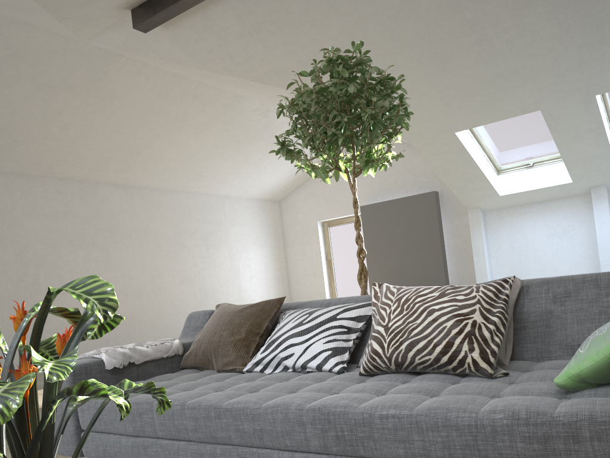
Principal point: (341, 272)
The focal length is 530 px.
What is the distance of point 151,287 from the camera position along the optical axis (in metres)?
8.94

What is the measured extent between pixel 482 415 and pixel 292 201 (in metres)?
10.9

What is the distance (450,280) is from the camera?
9953 mm

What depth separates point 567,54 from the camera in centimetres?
531

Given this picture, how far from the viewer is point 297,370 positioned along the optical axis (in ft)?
7.13

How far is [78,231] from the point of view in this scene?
26.1ft

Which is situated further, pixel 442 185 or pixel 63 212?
pixel 442 185

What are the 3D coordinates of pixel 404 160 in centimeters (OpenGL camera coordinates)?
(123, 221, -1036)

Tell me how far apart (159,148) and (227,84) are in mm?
1964

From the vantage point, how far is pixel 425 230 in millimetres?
9845

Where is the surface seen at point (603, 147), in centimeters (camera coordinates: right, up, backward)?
(333, 160, -673)

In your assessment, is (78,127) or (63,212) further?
(63,212)

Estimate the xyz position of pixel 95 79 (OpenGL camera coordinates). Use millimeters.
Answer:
(-2948, 2315, -6320)

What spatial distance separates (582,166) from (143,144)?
6.31m

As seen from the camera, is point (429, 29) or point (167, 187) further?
point (167, 187)

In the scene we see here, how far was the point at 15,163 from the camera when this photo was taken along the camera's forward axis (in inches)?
279

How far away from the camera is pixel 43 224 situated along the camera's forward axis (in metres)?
7.53

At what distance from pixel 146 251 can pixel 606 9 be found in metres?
7.32

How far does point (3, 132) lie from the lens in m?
6.48

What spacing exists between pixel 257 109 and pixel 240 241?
3.27 meters

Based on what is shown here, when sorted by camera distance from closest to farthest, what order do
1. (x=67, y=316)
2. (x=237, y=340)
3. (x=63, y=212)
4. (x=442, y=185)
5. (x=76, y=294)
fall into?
1. (x=76, y=294)
2. (x=67, y=316)
3. (x=237, y=340)
4. (x=63, y=212)
5. (x=442, y=185)

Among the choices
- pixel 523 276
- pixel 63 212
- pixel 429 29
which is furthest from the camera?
pixel 523 276

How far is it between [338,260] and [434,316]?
979 cm
